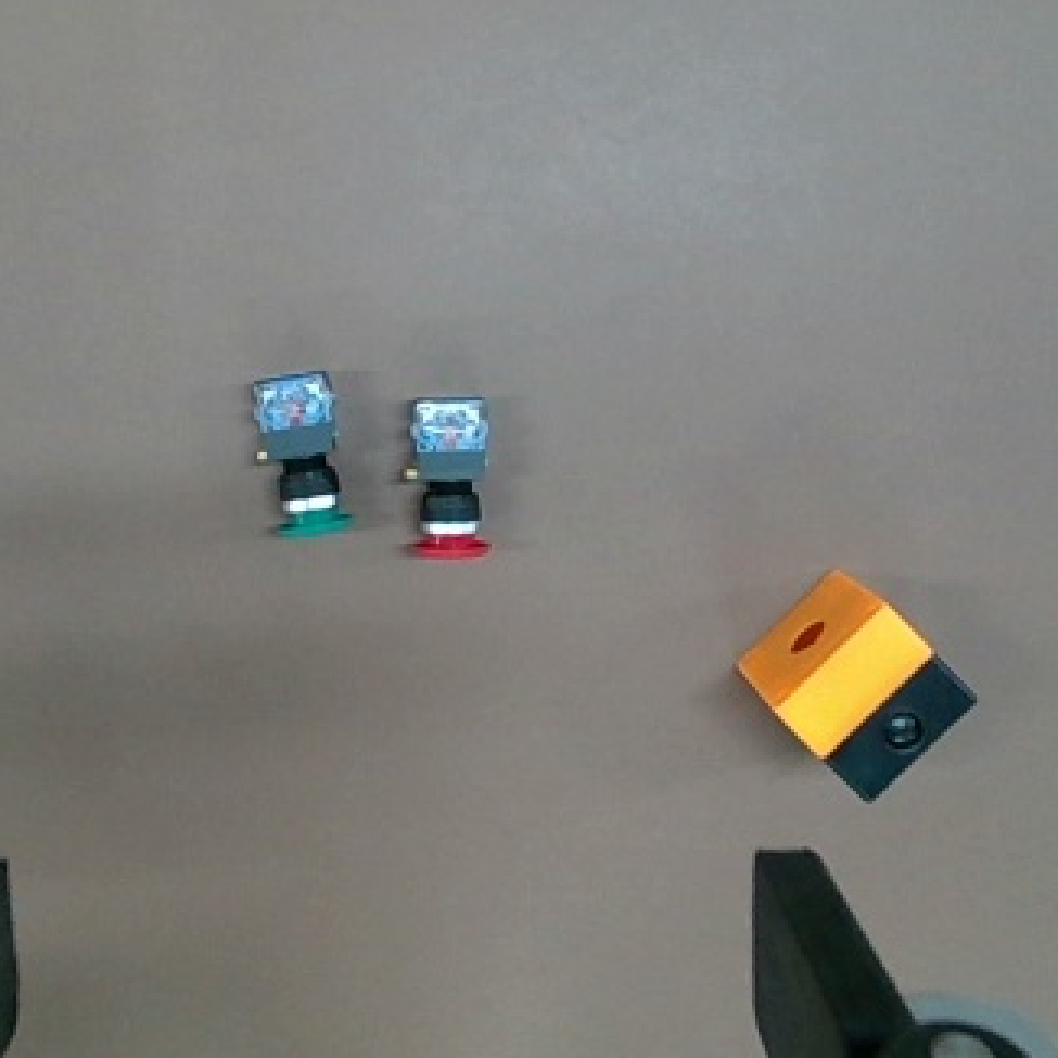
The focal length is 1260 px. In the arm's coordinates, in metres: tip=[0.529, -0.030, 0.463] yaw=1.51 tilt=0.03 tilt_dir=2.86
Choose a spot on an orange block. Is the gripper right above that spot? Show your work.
Orange block: at (838, 655)
Where the gripper would land: (429, 462)
Error right in the image ≈ 0.185 m
Error up in the image ≈ -0.086 m
Image right, in the arm's axes = (cos(yaw), sin(yaw)) = (cos(1.51), sin(1.51)) = (0.061, 0.998)
Image up, in the arm's axes = (-sin(yaw), cos(yaw)) = (-0.998, 0.061)
Move = error right × image right + error up × image up = 0.185 × (0.061, 0.998) + (-0.086) × (-0.998, 0.061) = (0.097, 0.179) m
Goal = tip + move = (0.529, -0.030) + (0.097, 0.179) = (0.626, 0.149) m
Distance to move = √(0.097² + 0.179²) = 0.204 m
Lined up (within 0.02 m)? 0.204 ≥ 0.02, so no
